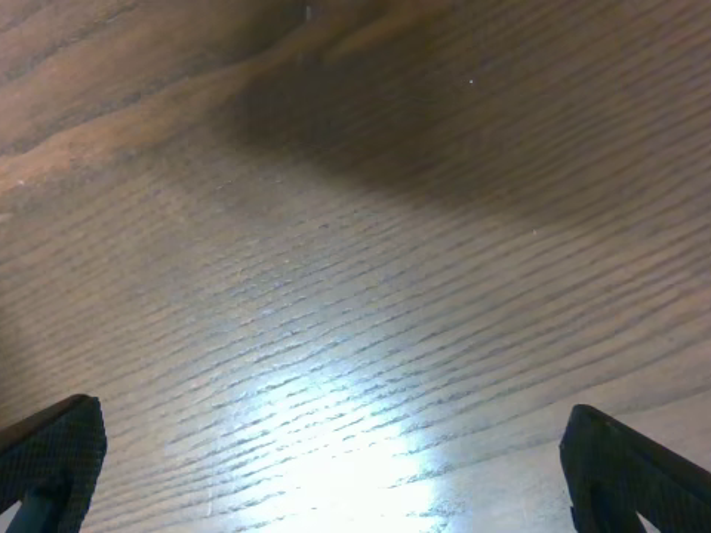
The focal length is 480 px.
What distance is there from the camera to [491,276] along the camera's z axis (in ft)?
0.592

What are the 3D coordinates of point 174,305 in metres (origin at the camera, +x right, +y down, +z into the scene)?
(-0.071, 0.015, 0.184)

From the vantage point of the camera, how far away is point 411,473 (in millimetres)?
192

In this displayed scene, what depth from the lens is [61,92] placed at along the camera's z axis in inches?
6.84

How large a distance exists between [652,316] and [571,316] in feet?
0.095

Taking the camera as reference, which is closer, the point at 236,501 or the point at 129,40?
the point at 129,40

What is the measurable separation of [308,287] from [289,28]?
3.71 inches

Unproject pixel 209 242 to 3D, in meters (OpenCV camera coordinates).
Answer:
(-0.056, -0.009, 0.181)

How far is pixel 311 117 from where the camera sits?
174 millimetres

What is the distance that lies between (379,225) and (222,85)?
0.254 ft

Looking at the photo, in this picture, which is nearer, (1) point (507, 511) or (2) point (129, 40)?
(2) point (129, 40)

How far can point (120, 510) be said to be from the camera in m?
0.196

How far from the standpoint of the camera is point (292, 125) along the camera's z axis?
0.174 meters

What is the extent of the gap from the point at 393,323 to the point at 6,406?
16.4 centimetres

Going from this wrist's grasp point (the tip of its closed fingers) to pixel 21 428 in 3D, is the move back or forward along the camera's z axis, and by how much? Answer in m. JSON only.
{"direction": "back", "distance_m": 0.022}

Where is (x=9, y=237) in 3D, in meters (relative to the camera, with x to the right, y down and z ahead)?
(-0.138, -0.011, 0.182)

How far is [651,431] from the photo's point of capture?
187 millimetres

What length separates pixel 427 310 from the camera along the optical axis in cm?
18.3

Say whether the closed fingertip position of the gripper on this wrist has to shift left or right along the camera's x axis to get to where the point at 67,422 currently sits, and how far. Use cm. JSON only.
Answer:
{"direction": "left", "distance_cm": 4.5}

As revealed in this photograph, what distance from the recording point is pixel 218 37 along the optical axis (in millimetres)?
171

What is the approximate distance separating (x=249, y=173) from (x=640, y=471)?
14.7cm

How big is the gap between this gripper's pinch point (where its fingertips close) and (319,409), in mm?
97

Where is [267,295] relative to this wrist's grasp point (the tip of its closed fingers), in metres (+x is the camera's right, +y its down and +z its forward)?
(-0.028, -0.023, 0.088)

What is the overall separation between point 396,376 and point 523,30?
133 millimetres

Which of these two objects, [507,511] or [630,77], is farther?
[507,511]
